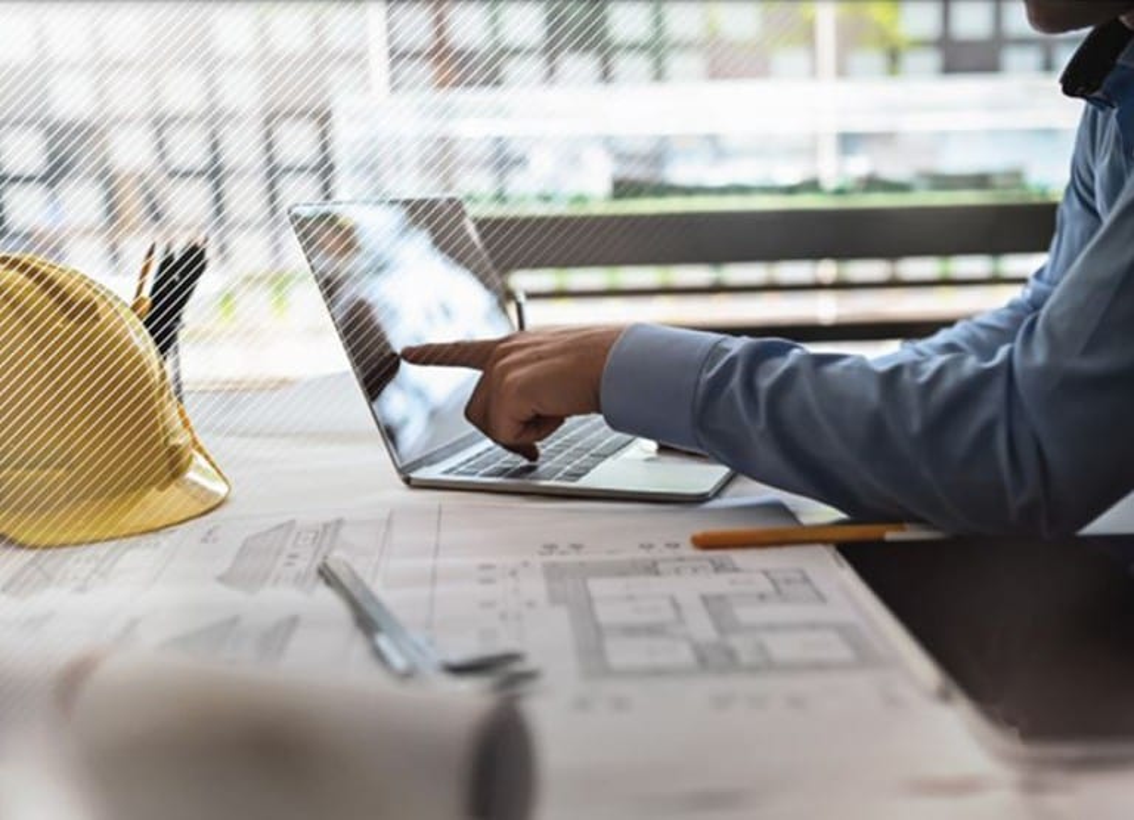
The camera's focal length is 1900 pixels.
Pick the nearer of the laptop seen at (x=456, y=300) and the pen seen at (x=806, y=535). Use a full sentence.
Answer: The nearer to the camera, of the laptop seen at (x=456, y=300) and the pen seen at (x=806, y=535), is the pen.
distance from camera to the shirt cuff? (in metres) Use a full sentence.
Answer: The camera is separated from the shirt cuff by 1.25 metres.
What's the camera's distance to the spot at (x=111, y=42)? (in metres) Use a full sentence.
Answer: The camera depth at the spot at (x=111, y=42) is 1.29 metres.
